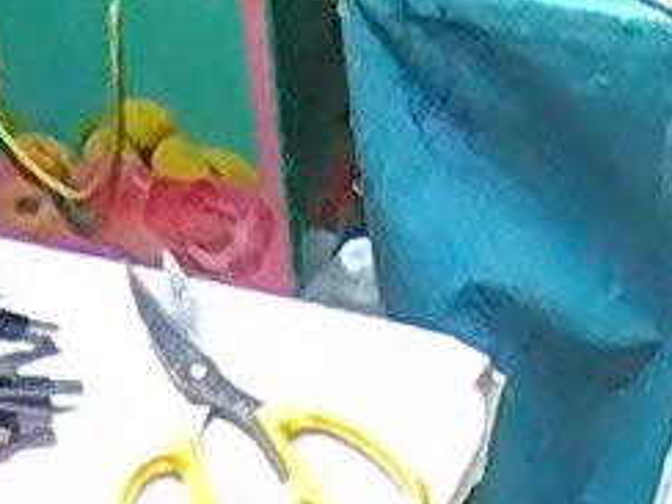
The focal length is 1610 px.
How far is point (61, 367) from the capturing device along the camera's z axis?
0.588 meters

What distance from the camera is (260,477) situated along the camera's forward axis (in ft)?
1.736

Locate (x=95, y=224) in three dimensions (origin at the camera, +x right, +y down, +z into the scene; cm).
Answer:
(-15.9, -1.8, 108.3)

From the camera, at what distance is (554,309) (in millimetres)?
866

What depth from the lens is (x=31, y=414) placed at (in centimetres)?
55.8

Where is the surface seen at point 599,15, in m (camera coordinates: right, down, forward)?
(0.121, -0.109, 0.735)

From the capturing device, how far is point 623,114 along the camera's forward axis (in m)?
0.770

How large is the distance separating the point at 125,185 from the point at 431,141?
0.968 feet

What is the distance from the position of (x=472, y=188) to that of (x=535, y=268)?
5.7 centimetres

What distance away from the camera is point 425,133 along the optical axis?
0.828 m

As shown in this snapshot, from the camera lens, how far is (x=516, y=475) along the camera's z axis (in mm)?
923

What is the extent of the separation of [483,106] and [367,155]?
0.076 m

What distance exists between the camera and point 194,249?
3.513ft

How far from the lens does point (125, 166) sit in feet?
3.456

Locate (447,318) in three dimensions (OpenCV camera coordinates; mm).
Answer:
(62, 37, 890)

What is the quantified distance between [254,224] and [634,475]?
0.958ft
